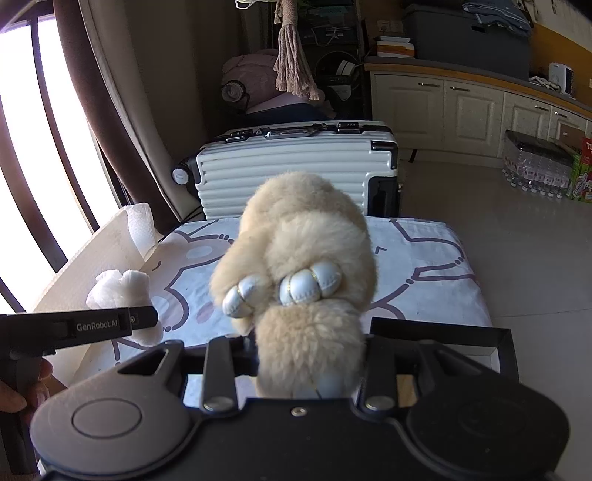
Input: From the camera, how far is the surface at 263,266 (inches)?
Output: 4.0 inches
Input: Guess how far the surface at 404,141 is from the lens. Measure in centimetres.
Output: 125.1 centimetres
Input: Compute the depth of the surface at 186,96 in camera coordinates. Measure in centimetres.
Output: 69.1 centimetres
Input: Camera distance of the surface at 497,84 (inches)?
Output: 35.2 inches
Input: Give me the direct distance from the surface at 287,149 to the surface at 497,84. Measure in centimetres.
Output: 122.1 centimetres
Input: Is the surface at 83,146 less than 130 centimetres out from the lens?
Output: Yes
